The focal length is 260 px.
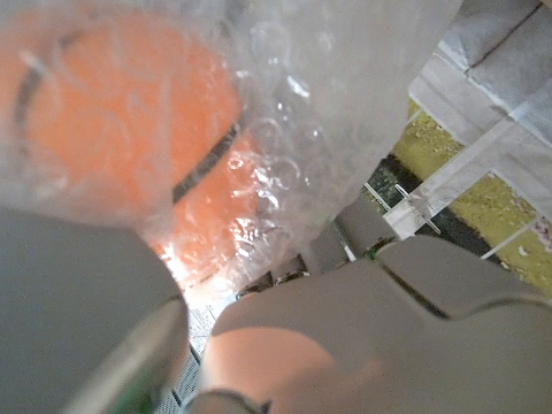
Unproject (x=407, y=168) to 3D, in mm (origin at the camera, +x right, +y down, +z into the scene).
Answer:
(191, -51, 391)

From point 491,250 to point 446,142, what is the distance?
14.4 centimetres

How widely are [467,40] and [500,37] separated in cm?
3.5

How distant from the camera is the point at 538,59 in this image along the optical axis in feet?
1.132

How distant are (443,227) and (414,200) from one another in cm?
4.8

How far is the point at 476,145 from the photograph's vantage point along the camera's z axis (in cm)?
36.8

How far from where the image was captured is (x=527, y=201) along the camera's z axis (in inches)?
13.56

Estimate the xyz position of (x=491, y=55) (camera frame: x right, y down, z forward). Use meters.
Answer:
(0.282, -0.182, 0.362)

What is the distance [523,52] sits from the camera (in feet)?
1.149

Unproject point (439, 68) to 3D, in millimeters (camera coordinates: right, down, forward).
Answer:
(229, -179, 383)

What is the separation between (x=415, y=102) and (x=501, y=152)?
123 mm

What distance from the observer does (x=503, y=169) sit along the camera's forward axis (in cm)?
35.6

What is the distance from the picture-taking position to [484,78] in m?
0.366

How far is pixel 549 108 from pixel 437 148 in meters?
0.119

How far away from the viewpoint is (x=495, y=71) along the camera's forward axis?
36.2 centimetres

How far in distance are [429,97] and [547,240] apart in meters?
0.221

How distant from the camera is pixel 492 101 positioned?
36.4 cm

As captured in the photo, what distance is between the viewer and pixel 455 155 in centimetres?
37.5
